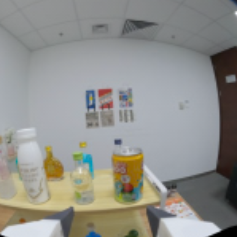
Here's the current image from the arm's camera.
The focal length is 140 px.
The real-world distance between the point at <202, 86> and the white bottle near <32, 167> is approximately 2.9 m.
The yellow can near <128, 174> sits 0.2 m from the camera.
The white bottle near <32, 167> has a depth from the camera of 0.2 m.
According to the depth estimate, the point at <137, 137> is 2.1 m from the camera.
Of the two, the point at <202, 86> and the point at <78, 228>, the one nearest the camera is the point at <78, 228>.
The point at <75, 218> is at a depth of 0.4 m.
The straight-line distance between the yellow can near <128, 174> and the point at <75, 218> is 0.3 m.
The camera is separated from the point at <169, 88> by 2.2 m.
